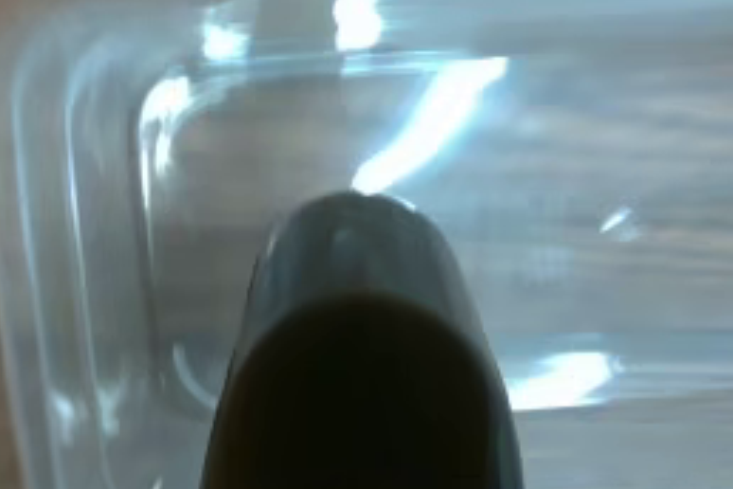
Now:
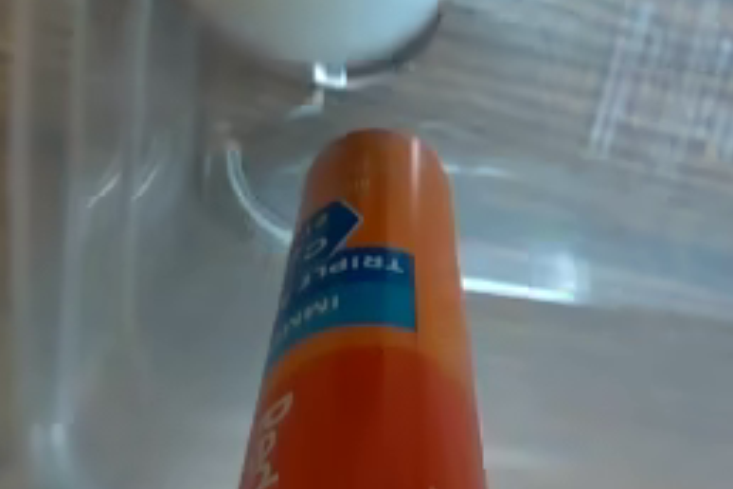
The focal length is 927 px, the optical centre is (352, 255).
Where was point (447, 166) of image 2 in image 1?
hidden
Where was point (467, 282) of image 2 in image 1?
hidden
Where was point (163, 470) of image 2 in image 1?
out of view
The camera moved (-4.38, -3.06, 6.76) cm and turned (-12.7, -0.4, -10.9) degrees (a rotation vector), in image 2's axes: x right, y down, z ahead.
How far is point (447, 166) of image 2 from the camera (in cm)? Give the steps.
Match in image 1: hidden, so can't triangulate
Depth by eye: about 21.9 cm
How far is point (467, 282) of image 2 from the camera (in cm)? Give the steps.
Match in image 1: hidden, so can't triangulate
Depth by eye: about 23.1 cm
